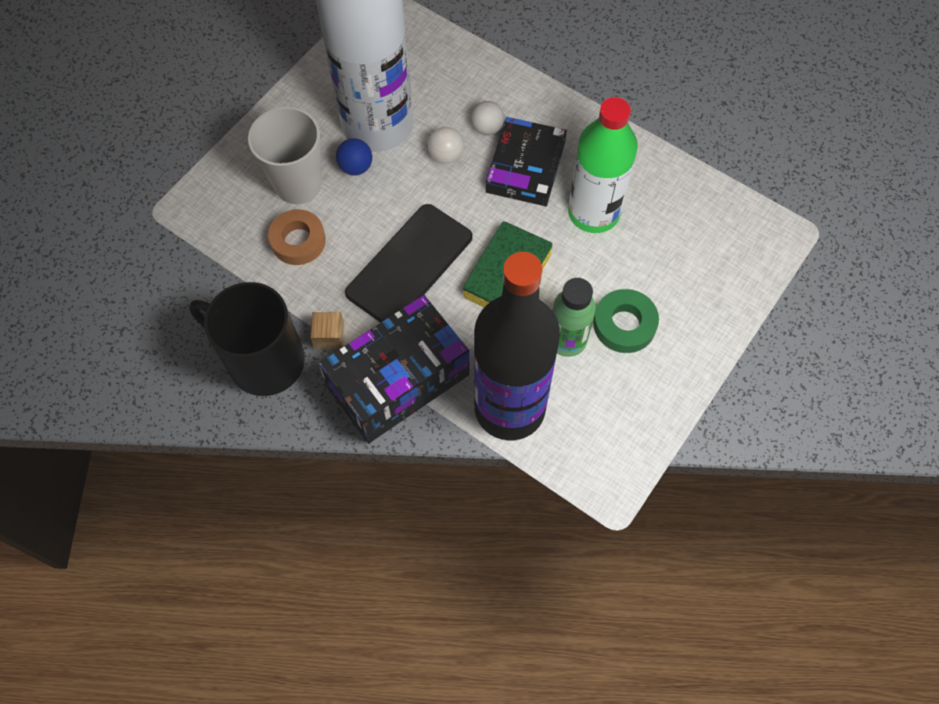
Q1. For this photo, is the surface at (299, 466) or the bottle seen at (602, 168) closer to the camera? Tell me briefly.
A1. The bottle seen at (602, 168), I think.

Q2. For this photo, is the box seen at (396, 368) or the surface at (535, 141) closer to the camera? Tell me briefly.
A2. The box seen at (396, 368), I think.

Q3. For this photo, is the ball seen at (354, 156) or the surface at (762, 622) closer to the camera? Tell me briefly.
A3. The ball seen at (354, 156), I think.

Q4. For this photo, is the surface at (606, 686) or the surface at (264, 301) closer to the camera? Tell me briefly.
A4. The surface at (264, 301), I think.

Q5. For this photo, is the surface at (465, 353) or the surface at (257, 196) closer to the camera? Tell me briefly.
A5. The surface at (465, 353), I think.

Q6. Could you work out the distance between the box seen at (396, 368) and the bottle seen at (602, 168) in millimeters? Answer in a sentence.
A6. They're about 295 mm apart.

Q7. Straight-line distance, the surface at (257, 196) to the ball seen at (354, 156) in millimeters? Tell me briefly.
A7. 125 mm or so.

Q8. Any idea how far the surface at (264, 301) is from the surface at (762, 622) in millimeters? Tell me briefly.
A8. Close to 1028 mm.

